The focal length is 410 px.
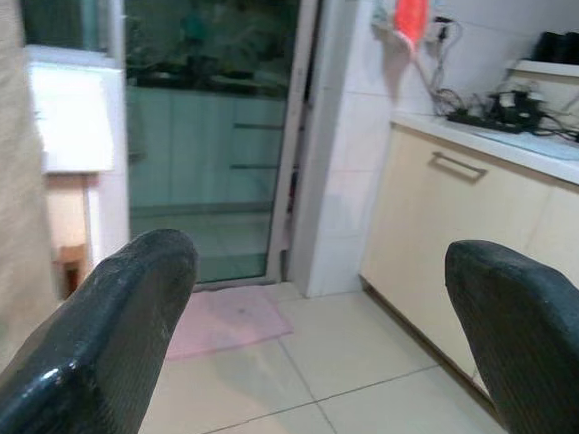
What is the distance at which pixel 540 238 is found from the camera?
0.968 metres

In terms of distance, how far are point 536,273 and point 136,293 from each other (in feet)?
0.238

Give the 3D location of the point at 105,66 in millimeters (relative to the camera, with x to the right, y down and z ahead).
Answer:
(-431, -352, 932)

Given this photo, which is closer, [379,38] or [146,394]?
[146,394]

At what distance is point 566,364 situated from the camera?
0.063 metres

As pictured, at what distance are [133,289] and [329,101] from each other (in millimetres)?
1240

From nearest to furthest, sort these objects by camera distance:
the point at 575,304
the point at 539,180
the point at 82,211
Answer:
1. the point at 575,304
2. the point at 82,211
3. the point at 539,180

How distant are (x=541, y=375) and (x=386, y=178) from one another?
1353mm

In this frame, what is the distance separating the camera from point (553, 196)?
0.940 m

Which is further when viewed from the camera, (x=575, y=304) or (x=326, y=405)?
(x=326, y=405)

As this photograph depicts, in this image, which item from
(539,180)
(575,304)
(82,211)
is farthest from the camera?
(539,180)

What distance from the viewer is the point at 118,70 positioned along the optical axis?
942 millimetres

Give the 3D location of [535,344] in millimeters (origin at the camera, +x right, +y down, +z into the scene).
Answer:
(42, 22, 69)

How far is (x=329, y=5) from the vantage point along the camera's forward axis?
114.7 centimetres

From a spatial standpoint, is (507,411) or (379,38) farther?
(379,38)

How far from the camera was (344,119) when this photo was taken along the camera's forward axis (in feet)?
4.033

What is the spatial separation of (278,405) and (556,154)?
3.097ft

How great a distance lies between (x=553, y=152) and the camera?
100.5 centimetres

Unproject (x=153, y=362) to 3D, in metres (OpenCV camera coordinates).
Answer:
(-0.027, 0.029, 0.079)

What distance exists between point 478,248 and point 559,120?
1483mm

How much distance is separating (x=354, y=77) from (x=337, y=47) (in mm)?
103

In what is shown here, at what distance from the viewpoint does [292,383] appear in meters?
1.136

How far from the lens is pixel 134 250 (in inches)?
3.15
